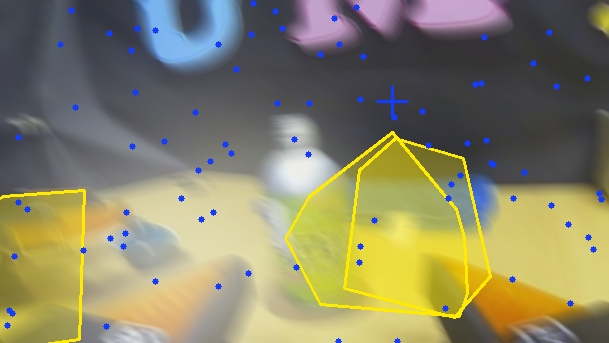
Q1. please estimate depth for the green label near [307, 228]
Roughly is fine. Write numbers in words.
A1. two hundred twenty-three millimetres

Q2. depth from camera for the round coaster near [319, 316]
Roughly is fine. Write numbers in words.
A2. two hundred forty-seven millimetres

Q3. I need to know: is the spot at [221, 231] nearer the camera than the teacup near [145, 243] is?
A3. no

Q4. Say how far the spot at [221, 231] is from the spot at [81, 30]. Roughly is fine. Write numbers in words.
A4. eight hundred two millimetres

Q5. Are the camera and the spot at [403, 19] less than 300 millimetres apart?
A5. no

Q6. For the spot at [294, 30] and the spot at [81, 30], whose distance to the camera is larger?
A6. the spot at [81, 30]

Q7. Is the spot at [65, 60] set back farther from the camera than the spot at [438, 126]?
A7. yes

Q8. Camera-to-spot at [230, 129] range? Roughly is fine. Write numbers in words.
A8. six hundred eighty-eight millimetres

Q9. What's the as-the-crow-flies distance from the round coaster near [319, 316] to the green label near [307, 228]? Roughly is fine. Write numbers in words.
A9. ninety-four millimetres

